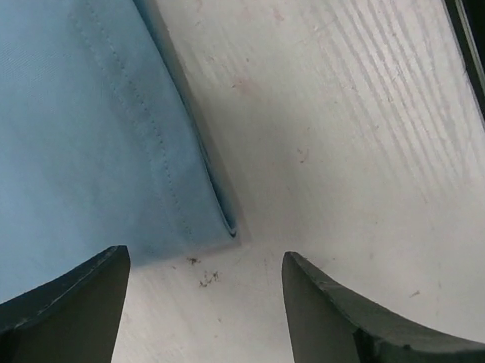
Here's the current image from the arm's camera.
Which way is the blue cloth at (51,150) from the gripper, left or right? Left.
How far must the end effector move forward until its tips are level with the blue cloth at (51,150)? Around 4.0 cm.
